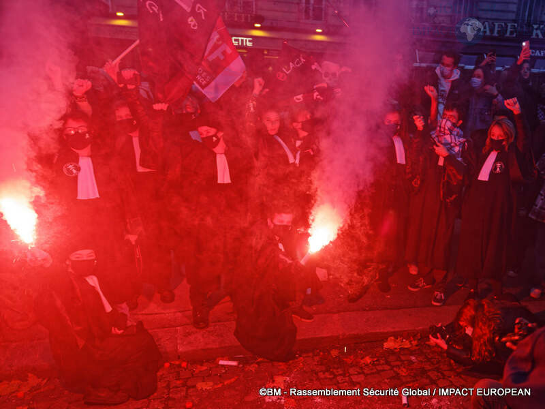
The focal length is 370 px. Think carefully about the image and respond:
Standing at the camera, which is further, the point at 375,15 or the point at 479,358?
the point at 375,15

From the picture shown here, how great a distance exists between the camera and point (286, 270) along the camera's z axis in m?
4.74

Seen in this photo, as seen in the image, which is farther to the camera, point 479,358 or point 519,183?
point 519,183

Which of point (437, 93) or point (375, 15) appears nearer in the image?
point (437, 93)

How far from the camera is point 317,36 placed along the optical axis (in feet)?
52.3

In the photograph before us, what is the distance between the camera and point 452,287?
561 centimetres

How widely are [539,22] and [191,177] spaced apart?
21587mm

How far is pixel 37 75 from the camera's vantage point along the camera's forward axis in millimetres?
4332

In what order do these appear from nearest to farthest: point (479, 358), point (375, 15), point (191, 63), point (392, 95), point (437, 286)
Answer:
point (479, 358), point (191, 63), point (437, 286), point (392, 95), point (375, 15)

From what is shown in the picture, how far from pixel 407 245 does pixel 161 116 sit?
3920 millimetres

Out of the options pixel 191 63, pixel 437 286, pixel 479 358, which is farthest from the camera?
pixel 437 286

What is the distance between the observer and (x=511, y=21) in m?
18.3

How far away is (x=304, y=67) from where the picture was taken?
707cm

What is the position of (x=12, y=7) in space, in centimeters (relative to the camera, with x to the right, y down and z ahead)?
(-303, -230, 432)

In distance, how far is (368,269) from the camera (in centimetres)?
559

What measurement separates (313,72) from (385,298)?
14.8ft

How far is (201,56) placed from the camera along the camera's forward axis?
4.44 m

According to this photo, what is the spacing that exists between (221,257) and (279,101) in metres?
3.33

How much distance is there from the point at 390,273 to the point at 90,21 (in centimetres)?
1371

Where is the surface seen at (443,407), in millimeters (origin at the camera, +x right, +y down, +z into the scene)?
(1591, 1890, 3459)

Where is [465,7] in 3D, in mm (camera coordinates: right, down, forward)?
(9259, -9422, 17781)

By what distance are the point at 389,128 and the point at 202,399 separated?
13.7 feet

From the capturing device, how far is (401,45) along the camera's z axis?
14.8m
